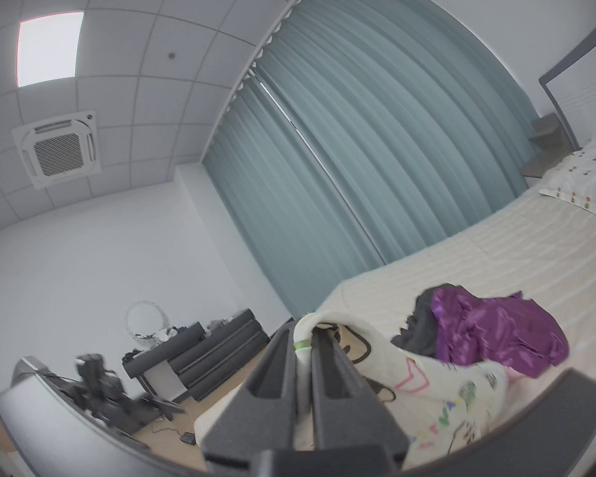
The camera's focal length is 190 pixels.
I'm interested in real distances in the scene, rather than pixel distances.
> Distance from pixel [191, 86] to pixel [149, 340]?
approx. 293cm
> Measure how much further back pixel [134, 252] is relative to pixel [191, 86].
approx. 53cm
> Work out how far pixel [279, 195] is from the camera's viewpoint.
approx. 209cm
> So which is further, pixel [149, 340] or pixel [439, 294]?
pixel [149, 340]
